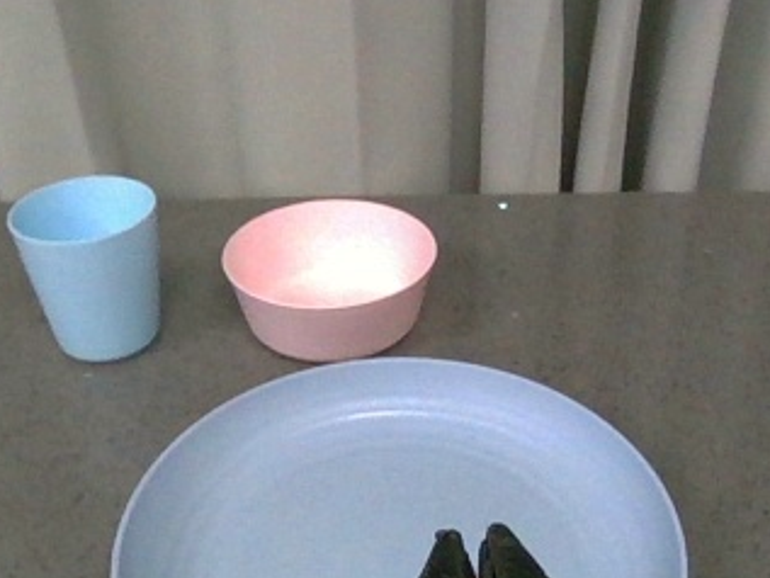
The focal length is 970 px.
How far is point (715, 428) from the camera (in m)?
0.47
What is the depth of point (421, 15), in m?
0.63
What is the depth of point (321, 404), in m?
0.46
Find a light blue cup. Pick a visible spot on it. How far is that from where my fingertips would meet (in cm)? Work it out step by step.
Where the fingertips would meet: at (470, 554), depth ≈ 10.0 cm
Light blue cup: at (78, 270), depth ≈ 48.3 cm
Forward = object depth - fingertip depth = 48.3 - 10.0 = 38.3 cm
Right of the fingertips ≈ -16.5 cm
Down from the fingertips ≈ -5.6 cm
Distance = √(forward² + right² + down²) = √(38.3² + (-16.5)² + (-5.6)²) = 42.1 cm
